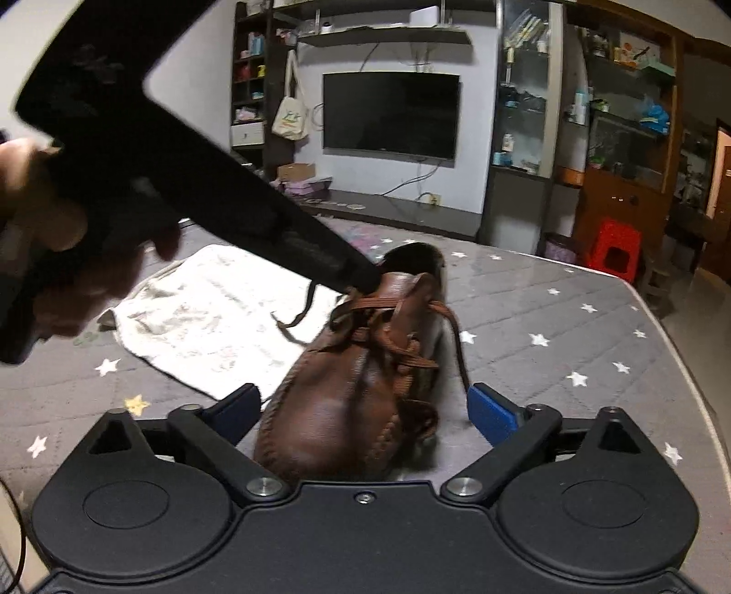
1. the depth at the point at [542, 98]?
1483 mm
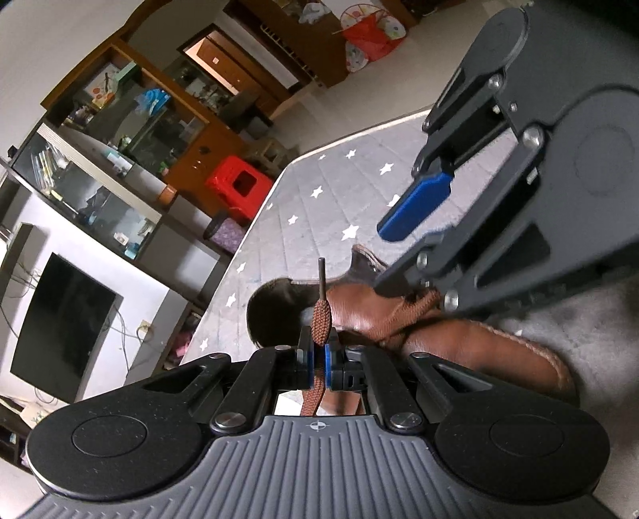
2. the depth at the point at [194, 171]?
2077 mm
